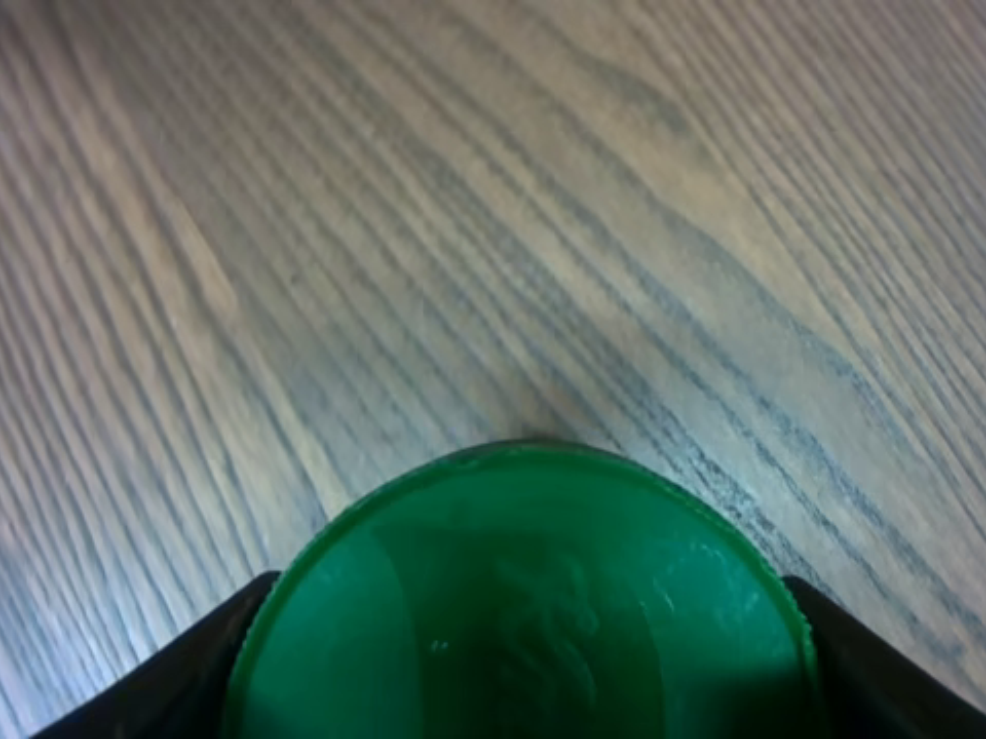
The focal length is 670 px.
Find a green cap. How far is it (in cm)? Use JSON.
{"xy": [528, 596], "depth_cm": 7.2}
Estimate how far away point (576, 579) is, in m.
0.07
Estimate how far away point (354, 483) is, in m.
0.15
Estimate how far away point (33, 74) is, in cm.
16.7
